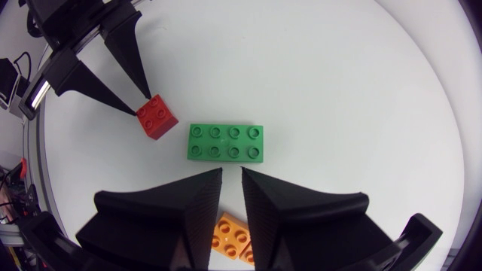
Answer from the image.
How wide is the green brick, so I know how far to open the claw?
about 1.2 inches
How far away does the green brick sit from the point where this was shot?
about 5.5 inches
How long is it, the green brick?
about 2.5 inches
